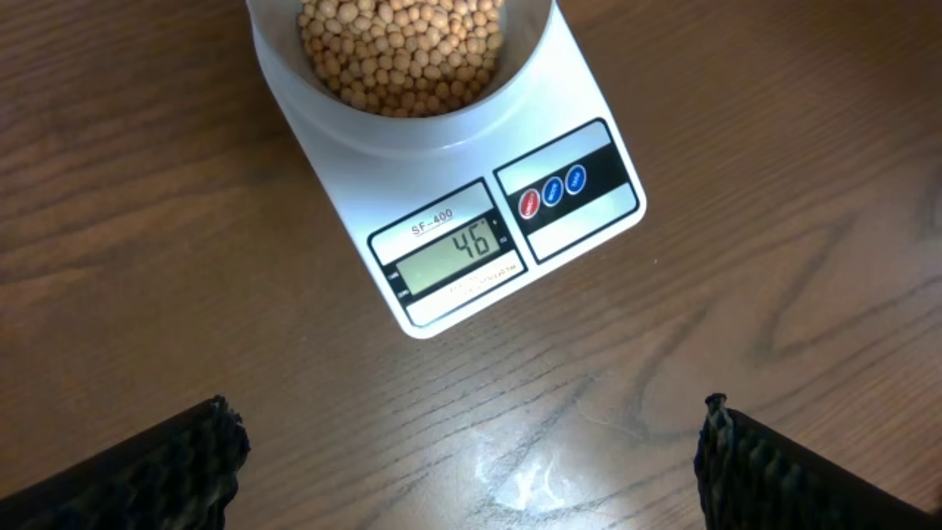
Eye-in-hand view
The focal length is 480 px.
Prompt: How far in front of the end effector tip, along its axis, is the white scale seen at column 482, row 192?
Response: 16.8 centimeters from the fingertips.

